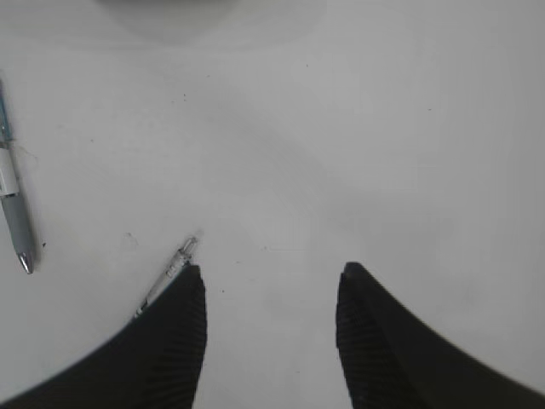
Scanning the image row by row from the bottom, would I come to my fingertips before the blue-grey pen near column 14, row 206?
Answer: Yes.
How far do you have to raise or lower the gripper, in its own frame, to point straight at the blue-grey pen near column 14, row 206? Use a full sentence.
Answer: In the gripper frame, the vertical correction needed to align with the blue-grey pen near column 14, row 206 is 0.053 m down.
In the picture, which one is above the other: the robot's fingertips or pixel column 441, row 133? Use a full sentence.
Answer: Pixel column 441, row 133 appears above the robot's fingertips in the picture.
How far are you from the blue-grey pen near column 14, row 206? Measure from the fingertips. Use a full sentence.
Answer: The gap from the gripper tips to the blue-grey pen near column 14, row 206 is around 0.233 m.
